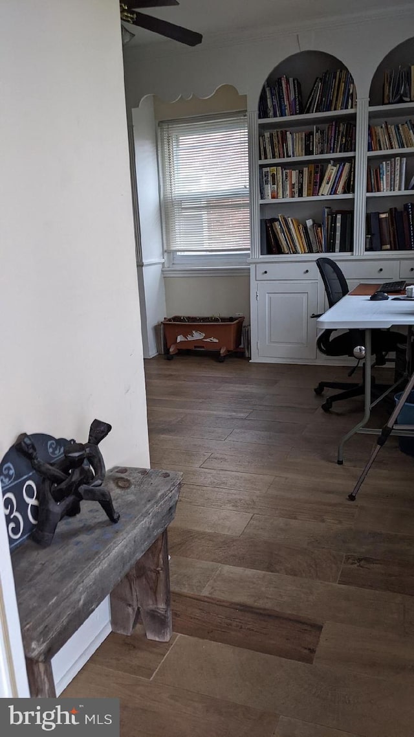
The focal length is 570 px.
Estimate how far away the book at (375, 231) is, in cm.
443.4
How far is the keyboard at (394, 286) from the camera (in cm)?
349.2
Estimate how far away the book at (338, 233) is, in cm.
450.0
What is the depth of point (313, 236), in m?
4.629
